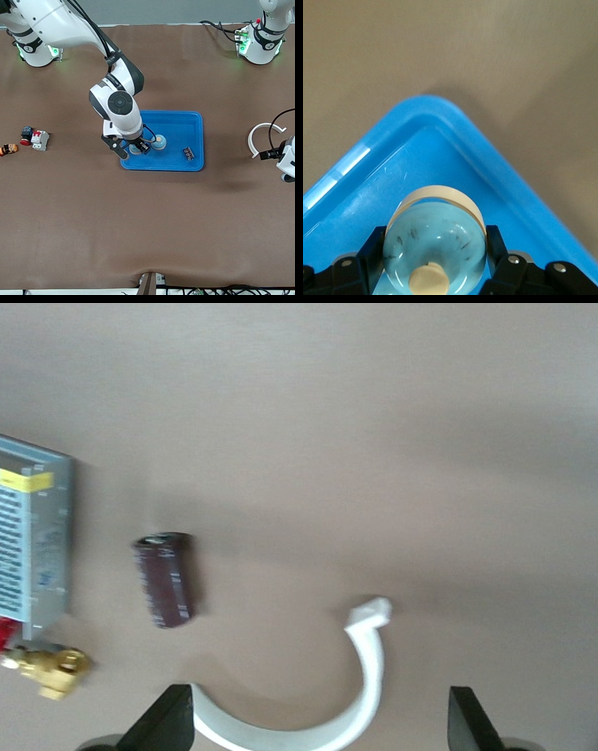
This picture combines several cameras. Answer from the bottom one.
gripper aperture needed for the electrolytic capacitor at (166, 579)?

3.6 centimeters, roughly.

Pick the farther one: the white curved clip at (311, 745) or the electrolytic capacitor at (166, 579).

Farther: the white curved clip

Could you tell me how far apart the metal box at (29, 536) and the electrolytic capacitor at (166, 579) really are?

About 8.8 centimeters.

